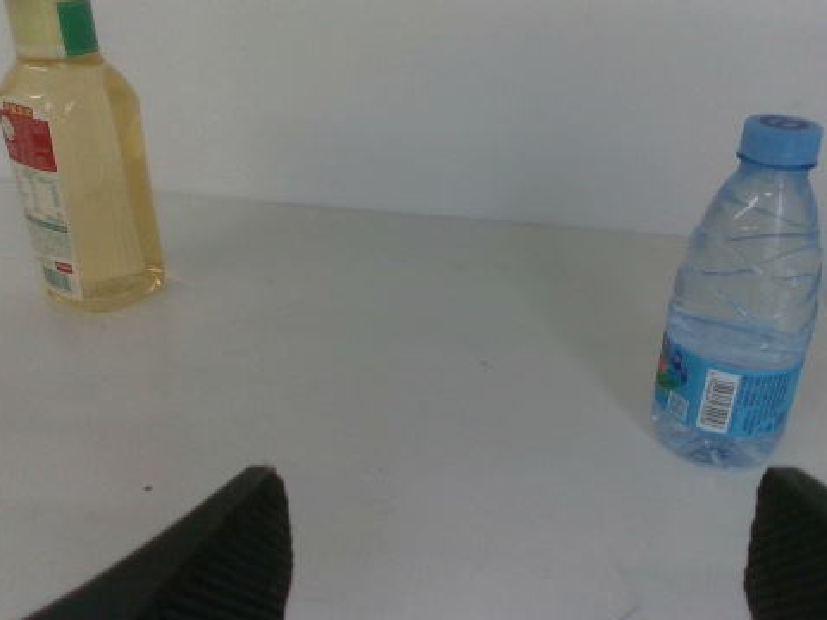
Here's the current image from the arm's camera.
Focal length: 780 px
How much lateral travel brings the tool tip in line with the blue cap? (in m) Roughly is fine. right: 0.11
How far do I need to slide sideways to line up with the bottle near <743, 309>? (in m) Roughly is fine. right: 0.11
Tell me how much farther the gripper must advance to line up with the bottle near <743, 309>. (in m) Roughly is fine. Digits only. 0.23
